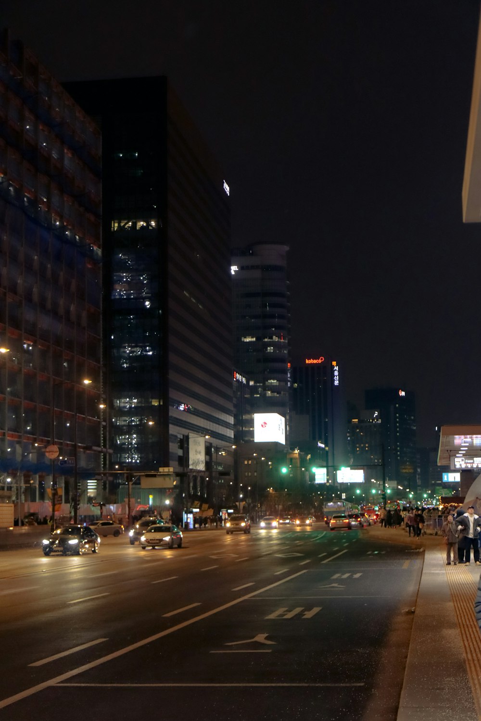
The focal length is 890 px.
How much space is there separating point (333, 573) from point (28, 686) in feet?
60.2

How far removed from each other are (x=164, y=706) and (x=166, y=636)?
206 inches

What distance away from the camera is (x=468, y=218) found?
31.1 feet

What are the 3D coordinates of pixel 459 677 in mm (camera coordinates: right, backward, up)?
(2342, -9578, -3398)

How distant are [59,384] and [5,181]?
18.4 metres

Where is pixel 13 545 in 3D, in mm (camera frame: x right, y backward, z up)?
(-13652, -53719, -11110)

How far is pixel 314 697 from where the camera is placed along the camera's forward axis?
9.41 metres

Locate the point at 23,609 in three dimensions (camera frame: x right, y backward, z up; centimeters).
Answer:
(-455, -1878, -523)

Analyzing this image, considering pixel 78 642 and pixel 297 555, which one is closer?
pixel 78 642

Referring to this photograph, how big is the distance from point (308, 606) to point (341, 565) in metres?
12.9

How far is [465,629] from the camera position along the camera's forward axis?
13.0m

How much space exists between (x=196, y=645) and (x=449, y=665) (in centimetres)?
425

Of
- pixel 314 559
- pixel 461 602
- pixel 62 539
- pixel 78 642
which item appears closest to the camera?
pixel 78 642

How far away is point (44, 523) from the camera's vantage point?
6738 cm

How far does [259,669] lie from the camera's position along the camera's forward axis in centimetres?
1112

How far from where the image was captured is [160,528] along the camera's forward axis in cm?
4997

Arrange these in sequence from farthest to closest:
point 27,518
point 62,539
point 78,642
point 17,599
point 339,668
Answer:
1. point 27,518
2. point 62,539
3. point 17,599
4. point 78,642
5. point 339,668

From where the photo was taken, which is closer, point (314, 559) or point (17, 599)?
point (17, 599)

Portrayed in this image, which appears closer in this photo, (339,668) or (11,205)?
(339,668)

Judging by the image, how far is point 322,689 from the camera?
9820 mm

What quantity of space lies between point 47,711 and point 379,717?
3.27m

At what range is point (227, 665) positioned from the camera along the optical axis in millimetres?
11500

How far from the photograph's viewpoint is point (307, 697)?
9383mm
